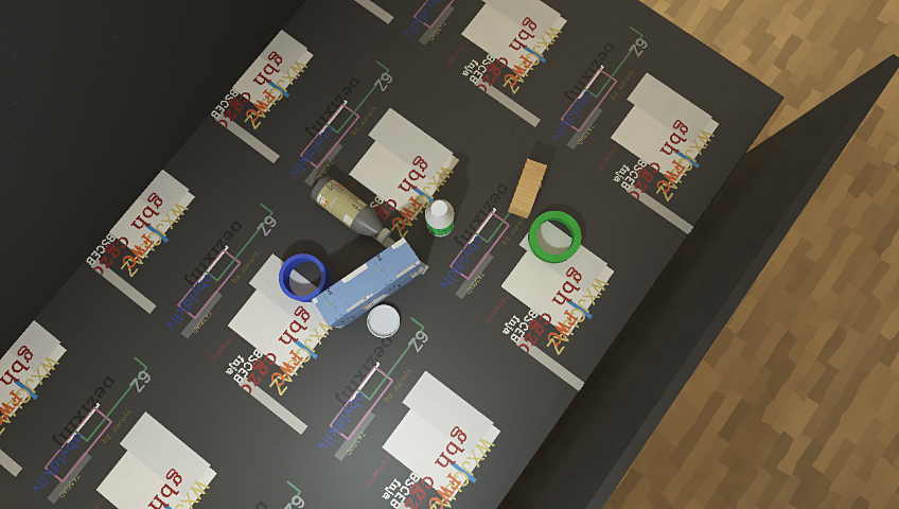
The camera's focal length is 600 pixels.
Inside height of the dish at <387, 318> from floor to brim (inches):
0.4
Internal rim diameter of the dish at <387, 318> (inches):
2.4
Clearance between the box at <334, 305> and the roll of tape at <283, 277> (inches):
0.7
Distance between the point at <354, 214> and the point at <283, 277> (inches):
7.3
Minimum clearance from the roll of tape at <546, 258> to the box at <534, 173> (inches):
0.6
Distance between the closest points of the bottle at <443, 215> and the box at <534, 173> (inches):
4.5
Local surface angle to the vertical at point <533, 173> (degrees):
90
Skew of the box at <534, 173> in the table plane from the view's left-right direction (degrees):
70
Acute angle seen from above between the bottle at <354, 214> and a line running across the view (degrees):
37
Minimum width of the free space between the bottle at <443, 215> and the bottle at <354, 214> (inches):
2.9
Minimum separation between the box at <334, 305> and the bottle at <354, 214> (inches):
1.3
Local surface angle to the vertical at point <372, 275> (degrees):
90
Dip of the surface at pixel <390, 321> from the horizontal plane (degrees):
0
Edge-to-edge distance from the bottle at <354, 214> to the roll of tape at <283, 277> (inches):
3.5
